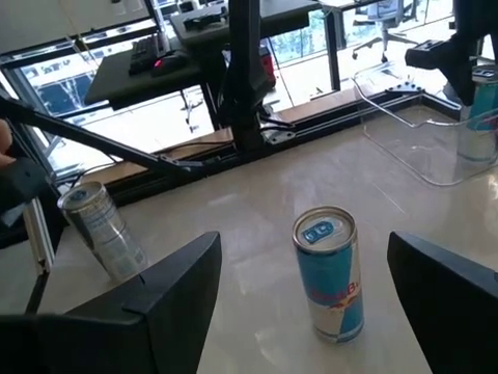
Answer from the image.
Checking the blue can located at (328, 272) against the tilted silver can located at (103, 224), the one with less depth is the blue can.
